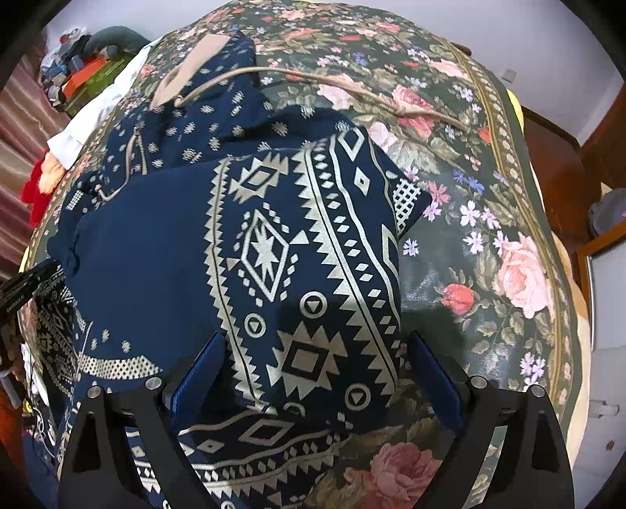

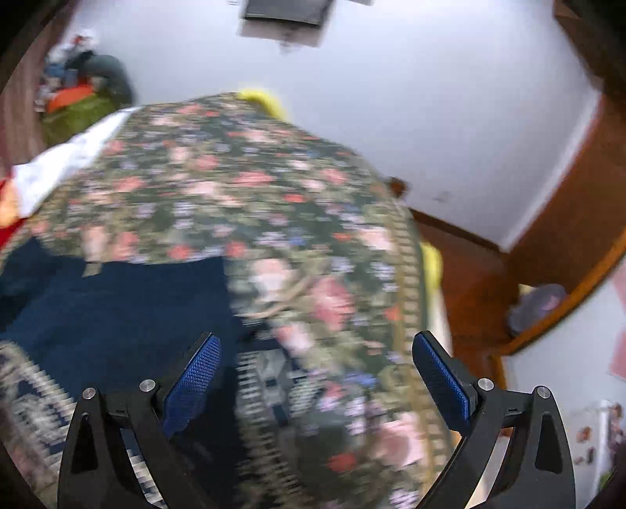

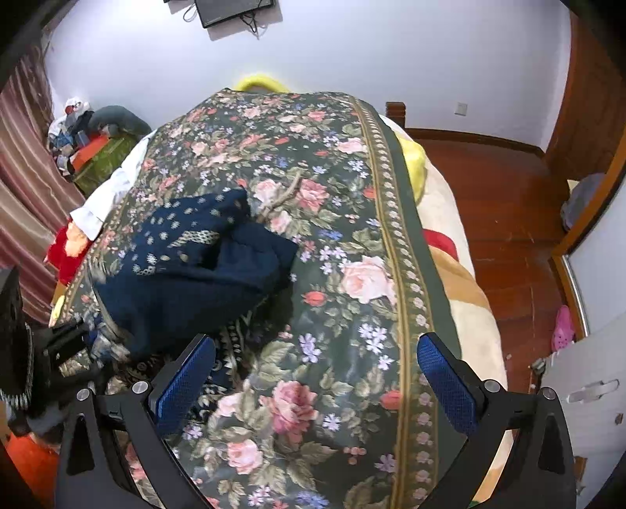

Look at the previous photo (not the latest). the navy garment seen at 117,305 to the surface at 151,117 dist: 54.5 centimeters
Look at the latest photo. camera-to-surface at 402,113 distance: 67.6 centimeters
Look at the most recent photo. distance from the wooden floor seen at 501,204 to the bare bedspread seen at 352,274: 124.5 centimeters
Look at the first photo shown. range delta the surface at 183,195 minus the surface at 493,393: 8.6 centimeters
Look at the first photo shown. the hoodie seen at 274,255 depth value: 11.3 centimeters
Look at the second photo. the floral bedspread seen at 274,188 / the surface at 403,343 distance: 27.6 centimeters
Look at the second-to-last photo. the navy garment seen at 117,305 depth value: 17.9 centimeters
